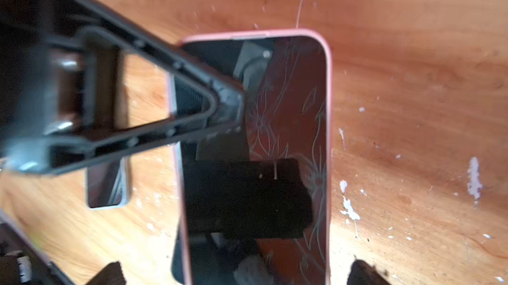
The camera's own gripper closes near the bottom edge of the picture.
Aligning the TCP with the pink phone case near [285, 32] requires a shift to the right.
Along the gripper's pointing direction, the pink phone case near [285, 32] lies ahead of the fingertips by 52 millimeters.
